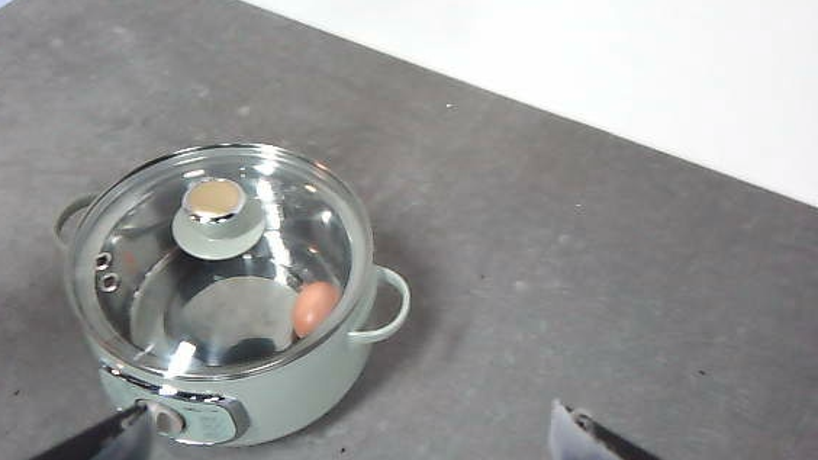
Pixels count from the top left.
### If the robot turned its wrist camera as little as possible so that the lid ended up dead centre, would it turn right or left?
left

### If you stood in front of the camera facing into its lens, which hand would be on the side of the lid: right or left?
right

